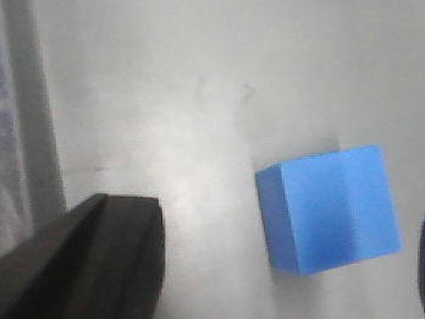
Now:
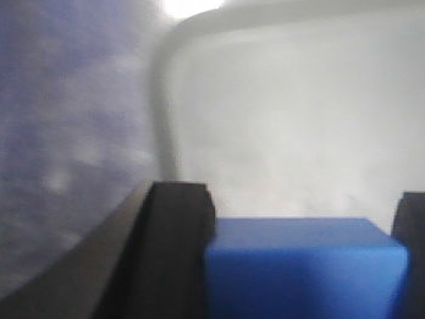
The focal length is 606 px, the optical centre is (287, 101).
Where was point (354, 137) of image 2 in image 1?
[248, 22]
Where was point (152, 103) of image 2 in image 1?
out of view
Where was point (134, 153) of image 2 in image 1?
out of view
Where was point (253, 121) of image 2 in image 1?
[132, 1]
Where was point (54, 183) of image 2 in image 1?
out of view
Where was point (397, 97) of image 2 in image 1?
out of view
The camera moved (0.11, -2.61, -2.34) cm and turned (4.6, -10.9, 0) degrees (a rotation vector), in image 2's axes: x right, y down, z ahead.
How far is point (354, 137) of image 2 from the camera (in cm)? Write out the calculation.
In image 1: (248, 22)
Lens distortion: small
With the camera's turn undone = (248, 22) rotated by (-4.6, 10.9, 0) degrees = (364, 71)
Shift in y = 71 - 137 = -66 px
Pixels from centre = 71 - 101 = -30 px
Depth = (focal length × move down - pixels from centre × move ahead) / shift = (606 × (-2.61) - (-30) × (-2.34)) / (-66) = (-1581.66 - 70.2) / (-66) = -1651.86 / (-66) = 25.0 cm
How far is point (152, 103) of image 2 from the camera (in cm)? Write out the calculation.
In image 1: out of view, so can't triangulate
Depth ≈ 24.3 cm
